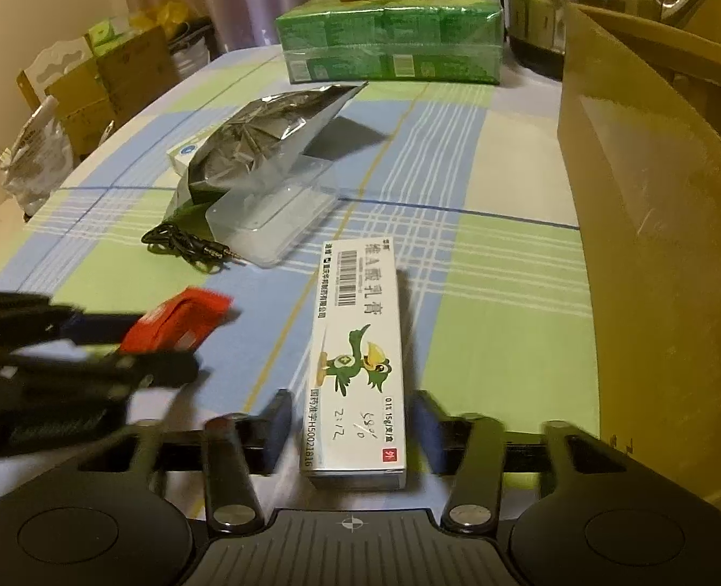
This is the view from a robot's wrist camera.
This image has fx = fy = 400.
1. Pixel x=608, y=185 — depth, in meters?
0.172 meters
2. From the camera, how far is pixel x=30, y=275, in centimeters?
29.2 centimeters
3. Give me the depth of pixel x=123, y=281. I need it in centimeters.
26.2 centimeters
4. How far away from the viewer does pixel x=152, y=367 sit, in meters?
0.167 meters
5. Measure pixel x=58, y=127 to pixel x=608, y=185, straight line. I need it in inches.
50.2 inches
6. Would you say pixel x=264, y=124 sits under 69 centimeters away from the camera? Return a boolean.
True
